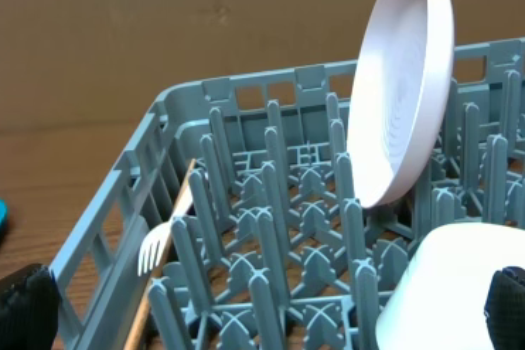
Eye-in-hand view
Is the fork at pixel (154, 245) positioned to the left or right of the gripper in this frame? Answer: left
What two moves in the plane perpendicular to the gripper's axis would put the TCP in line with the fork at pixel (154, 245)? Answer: left: 3.3 in / down: 5.5 in
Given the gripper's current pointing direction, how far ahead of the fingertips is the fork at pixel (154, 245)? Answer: 7.2 in
